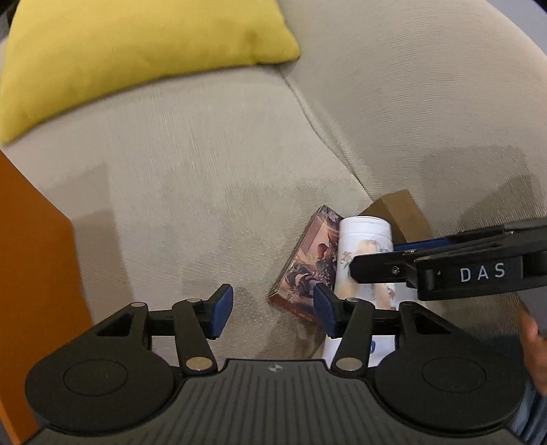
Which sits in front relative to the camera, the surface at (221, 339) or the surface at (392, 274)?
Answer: The surface at (392, 274).
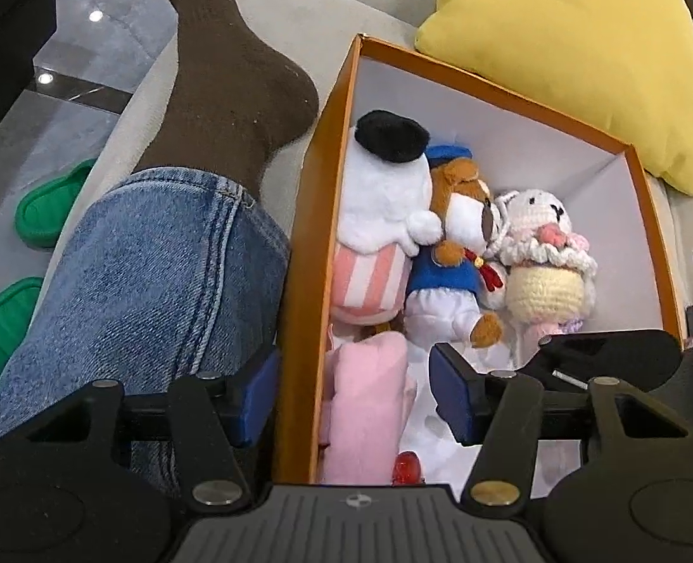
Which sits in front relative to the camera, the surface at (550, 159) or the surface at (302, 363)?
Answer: The surface at (302, 363).
